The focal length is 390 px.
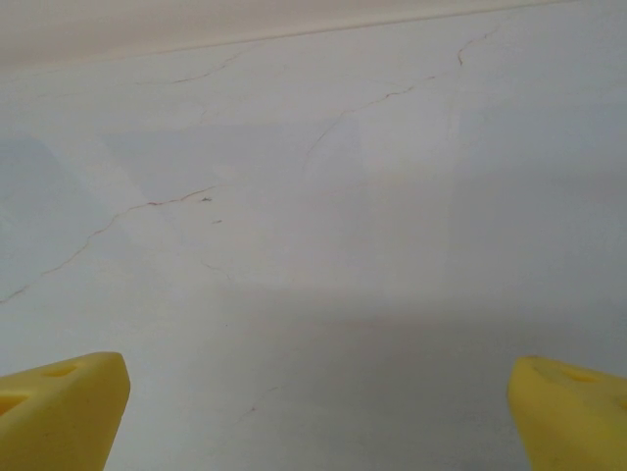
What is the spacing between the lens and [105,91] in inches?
15.70

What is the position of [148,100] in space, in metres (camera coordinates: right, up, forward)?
(-0.155, 0.127, 0.365)

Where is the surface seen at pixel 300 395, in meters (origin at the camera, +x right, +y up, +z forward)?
(-0.004, -0.070, 0.165)

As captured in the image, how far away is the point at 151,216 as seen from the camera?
0.259 meters

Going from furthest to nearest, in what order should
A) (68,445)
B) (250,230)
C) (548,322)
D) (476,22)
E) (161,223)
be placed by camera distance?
1. (476,22)
2. (161,223)
3. (250,230)
4. (548,322)
5. (68,445)

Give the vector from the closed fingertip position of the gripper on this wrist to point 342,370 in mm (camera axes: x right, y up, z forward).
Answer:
(12, -26, 75)

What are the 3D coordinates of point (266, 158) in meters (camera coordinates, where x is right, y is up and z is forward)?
(-0.031, 0.053, 0.271)

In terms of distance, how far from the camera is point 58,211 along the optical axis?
28.4 centimetres

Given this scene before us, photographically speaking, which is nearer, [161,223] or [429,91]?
[161,223]

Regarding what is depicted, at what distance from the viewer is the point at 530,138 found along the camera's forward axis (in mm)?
232

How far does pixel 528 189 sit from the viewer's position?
0.683ft

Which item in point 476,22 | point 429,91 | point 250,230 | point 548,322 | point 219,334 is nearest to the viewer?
point 548,322

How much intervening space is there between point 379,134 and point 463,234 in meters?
0.098

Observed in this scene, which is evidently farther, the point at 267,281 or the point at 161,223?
the point at 161,223

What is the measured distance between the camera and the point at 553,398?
7.7 centimetres

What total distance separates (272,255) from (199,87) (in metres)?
0.223

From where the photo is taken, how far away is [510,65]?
0.924 feet

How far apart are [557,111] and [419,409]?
0.207 meters

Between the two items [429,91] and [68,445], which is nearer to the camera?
[68,445]

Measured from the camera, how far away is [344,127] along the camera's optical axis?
0.907ft

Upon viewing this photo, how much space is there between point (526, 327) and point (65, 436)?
16.7 cm

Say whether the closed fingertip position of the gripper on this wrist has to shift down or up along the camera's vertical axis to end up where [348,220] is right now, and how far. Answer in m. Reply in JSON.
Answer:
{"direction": "up", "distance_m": 0.042}

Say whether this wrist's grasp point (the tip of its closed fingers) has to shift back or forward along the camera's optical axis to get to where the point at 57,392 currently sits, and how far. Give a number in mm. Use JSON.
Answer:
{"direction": "back", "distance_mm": 23}

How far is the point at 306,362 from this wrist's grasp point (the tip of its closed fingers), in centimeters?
8.4

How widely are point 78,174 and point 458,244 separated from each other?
0.292 m

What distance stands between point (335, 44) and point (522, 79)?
6.65 inches

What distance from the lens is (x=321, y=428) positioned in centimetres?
15.5
